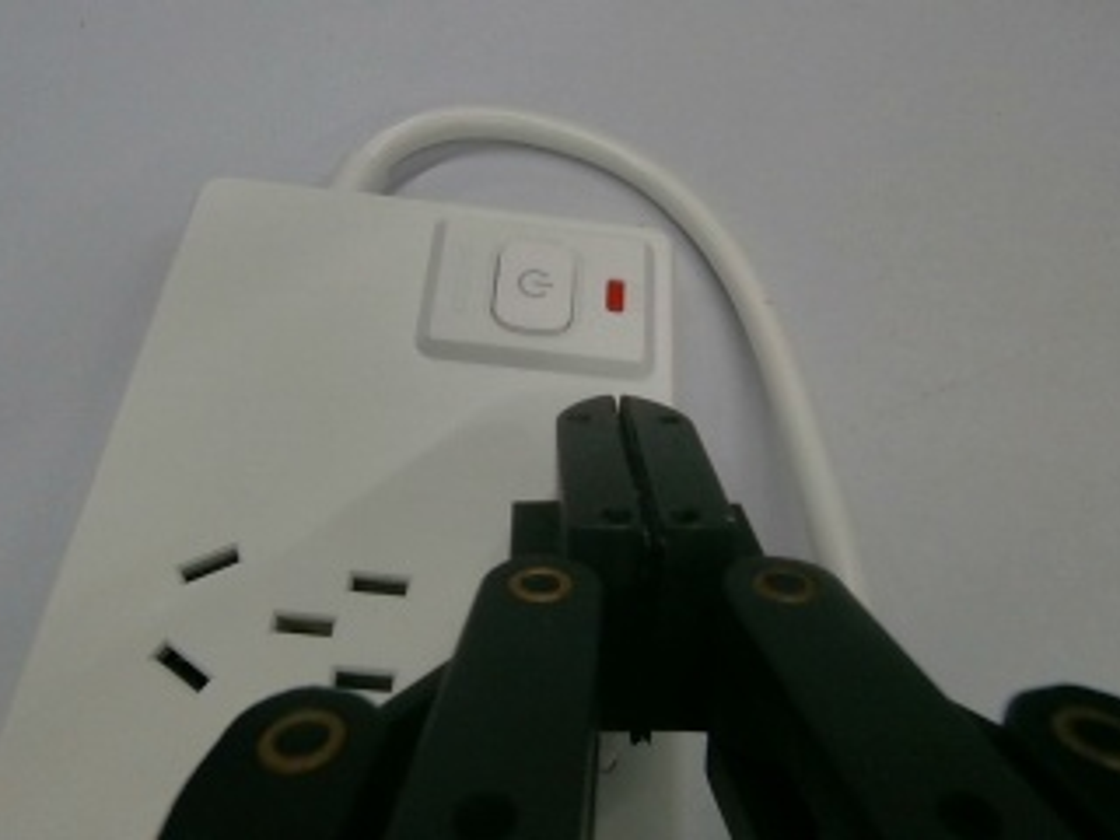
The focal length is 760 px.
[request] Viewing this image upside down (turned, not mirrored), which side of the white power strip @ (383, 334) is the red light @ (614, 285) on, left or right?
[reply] left
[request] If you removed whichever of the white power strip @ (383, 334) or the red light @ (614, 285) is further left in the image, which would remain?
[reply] the red light
